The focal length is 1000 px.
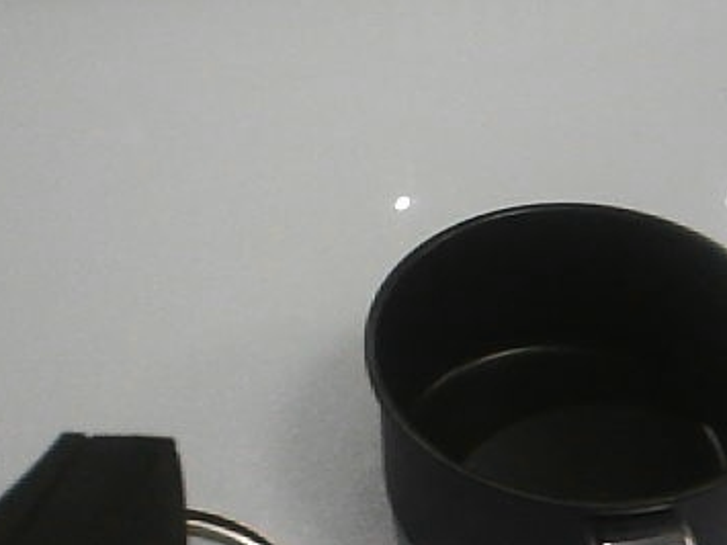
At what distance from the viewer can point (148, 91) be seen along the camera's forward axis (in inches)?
28.28

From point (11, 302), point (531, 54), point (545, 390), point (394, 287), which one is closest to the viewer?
point (394, 287)

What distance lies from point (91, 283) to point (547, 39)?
0.389 m

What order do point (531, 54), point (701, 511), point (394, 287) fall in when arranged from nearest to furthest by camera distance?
1. point (701, 511)
2. point (394, 287)
3. point (531, 54)

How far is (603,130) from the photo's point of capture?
65.6 centimetres

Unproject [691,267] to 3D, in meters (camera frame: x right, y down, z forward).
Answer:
(0.142, -0.002, 0.425)

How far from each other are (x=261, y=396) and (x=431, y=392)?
0.273 feet

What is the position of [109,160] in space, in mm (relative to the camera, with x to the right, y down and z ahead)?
(-158, -70, 654)

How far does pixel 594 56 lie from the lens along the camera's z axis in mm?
732

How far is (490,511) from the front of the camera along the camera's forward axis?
1.128ft

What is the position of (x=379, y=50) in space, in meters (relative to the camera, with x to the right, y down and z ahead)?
(0.013, -0.165, 0.750)

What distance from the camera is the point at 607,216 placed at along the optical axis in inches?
17.21

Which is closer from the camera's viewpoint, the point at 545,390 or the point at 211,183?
the point at 545,390

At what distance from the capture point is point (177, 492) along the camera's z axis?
0.104 metres

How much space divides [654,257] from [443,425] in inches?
4.84

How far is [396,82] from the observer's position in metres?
0.713

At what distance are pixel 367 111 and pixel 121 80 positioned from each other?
0.178 metres

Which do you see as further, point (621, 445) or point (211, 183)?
point (211, 183)

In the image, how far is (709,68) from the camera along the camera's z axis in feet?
2.330

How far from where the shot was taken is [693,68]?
71.1cm

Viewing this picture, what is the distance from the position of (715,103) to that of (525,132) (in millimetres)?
139

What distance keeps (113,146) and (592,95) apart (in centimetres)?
32.2

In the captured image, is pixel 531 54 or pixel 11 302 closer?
pixel 11 302
